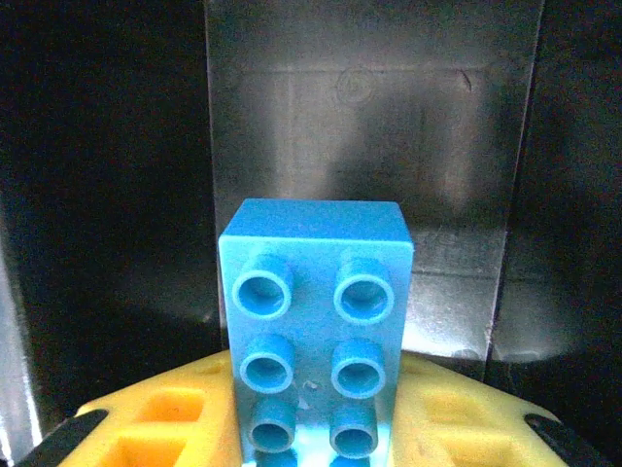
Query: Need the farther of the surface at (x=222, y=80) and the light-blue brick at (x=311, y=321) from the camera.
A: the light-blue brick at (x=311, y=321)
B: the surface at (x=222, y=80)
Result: B
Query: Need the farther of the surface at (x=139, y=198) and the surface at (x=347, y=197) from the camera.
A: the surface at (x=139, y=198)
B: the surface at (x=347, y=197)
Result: B
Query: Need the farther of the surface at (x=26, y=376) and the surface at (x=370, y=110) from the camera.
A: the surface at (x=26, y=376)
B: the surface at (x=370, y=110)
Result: B
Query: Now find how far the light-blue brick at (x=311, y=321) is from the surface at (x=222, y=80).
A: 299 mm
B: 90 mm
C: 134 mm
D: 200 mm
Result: B
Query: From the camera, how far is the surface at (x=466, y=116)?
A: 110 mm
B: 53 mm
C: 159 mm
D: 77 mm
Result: A
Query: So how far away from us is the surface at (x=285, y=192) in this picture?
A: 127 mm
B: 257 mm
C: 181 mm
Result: A
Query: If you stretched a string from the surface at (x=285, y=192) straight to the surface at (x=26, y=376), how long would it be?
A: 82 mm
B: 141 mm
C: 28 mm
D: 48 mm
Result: A
